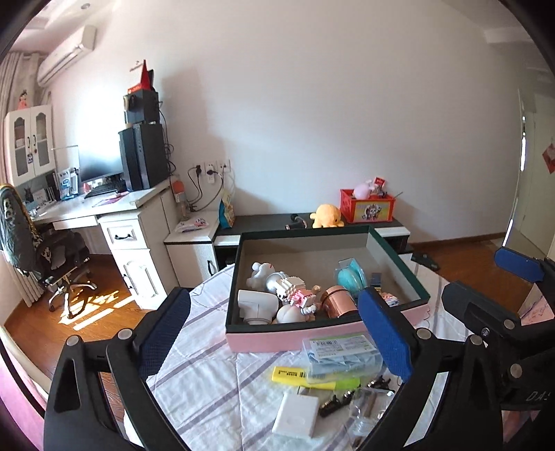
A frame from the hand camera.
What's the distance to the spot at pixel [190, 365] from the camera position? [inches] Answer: 8.6 inches
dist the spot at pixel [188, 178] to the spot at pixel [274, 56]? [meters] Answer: 0.980 meters
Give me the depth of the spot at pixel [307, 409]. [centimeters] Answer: 15.4 centimeters
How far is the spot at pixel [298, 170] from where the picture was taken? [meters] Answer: 1.342 meters
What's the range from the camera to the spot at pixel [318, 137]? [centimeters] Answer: 125.4 centimeters
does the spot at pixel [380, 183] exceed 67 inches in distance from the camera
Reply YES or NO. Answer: NO
